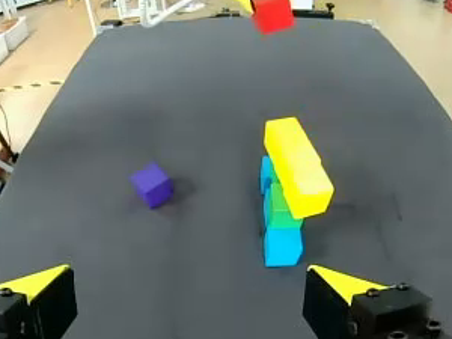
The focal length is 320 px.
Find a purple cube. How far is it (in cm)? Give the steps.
Position in the image: (152, 184)
Edges: (142, 170), (166, 201)
Apparent size = √((166 - 142)² + (201 - 170)²) = 39 px
Actual size ≈ 4.2 cm
Depth = focal length × actual size / apparent size = 320 × 4.2 / 39 = 34.5 cm
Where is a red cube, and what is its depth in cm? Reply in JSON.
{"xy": [273, 15], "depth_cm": 24.9}
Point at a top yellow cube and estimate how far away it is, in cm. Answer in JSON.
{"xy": [300, 171], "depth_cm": 24.8}
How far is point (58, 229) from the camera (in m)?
0.331
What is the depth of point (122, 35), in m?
0.677
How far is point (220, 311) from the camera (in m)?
0.259
